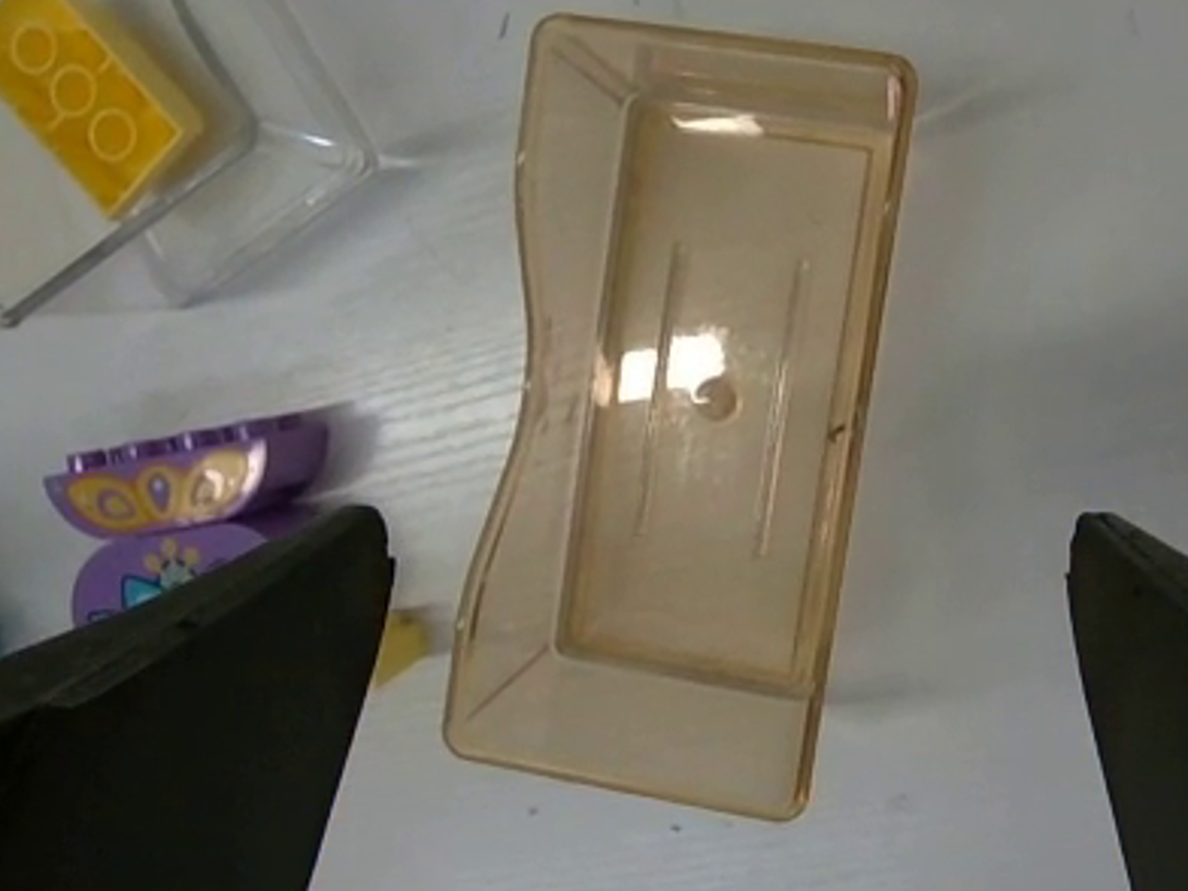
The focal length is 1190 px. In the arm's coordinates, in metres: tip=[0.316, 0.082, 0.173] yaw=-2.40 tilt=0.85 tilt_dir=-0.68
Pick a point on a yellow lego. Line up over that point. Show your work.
Yellow lego: at (53, 53)
Where the gripper would land: (850, 438)
Offset right in the picture: about -0.201 m
Offset up in the picture: about 0.099 m
Picture right, in the arm's axes = (cos(yaw), sin(yaw)) = (cos(-2.40), sin(-2.40)) = (-0.737, -0.675)
Picture up, in the arm's axes = (-sin(yaw), cos(yaw)) = (0.675, -0.737)
Move = offset right * picture right + offset up * picture up = -0.201 * (-0.737, -0.675) + 0.099 * (0.675, -0.737) = (0.215, 0.063) m
New position = tip + move = (0.316, 0.082) + (0.215, 0.063) = (0.531, 0.145) m
Length of the move = sqrt(0.215^2 + 0.063^2) = 0.224 m
Lined up to begin with (within 0.02 m)? 0.224 >= 0.02, so no
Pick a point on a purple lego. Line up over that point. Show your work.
Purple lego: at (201, 477)
Where the gripper would land: (850, 438)
Offset right in the picture: about -0.159 m
Offset up in the picture: about -0.009 m
Picture right, in the arm's axes = (cos(yaw), sin(yaw)) = (cos(-2.40), sin(-2.40)) = (-0.737, -0.675)
Picture up, in the arm's axes = (-sin(yaw), cos(yaw)) = (0.675, -0.737)
Move = offset right * picture right + offset up * picture up = -0.159 * (-0.737, -0.675) + (-0.009) * (0.675, -0.737) = (0.111, 0.114) m
New position = tip + move = (0.316, 0.082) + (0.111, 0.114) = (0.427, 0.196) m
Length of the move = sqrt(0.111^2 + 0.114^2) = 0.159 m
Lined up to begin with (within 0.02 m)? 0.159 >= 0.02, so no
